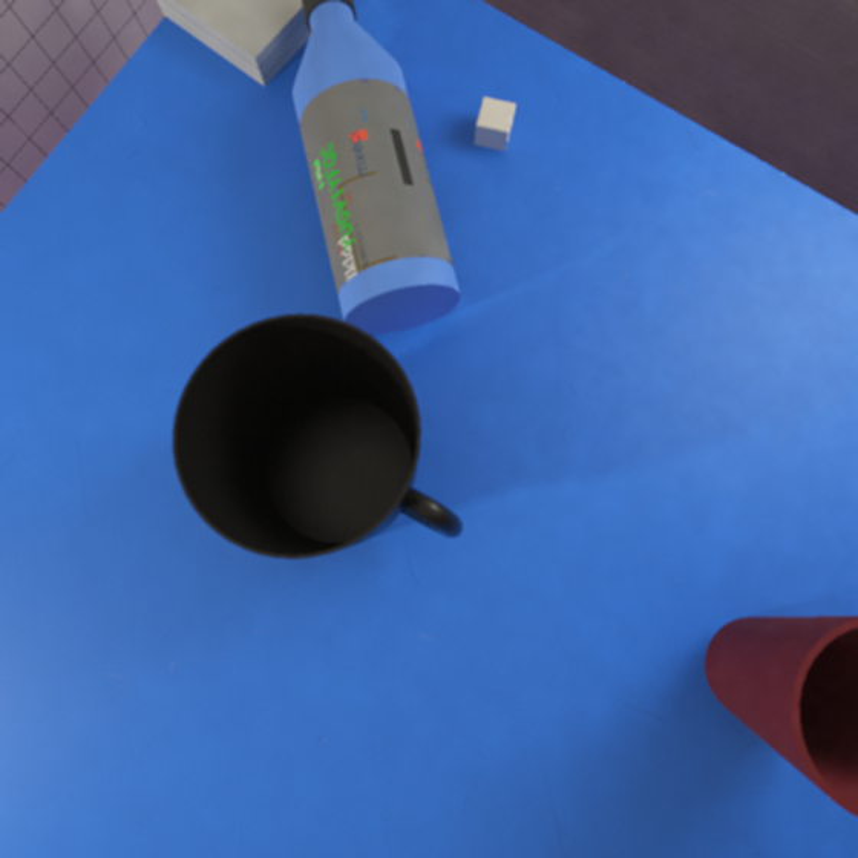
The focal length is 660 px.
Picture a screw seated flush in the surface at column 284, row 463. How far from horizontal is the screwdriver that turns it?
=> 90°
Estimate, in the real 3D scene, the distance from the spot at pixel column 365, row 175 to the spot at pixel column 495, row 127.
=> 10.2 cm
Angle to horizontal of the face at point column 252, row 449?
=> 87°
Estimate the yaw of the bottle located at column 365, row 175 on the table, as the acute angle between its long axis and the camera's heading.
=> 13°
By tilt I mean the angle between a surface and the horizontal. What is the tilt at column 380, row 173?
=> 8°
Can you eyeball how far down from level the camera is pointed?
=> 80°
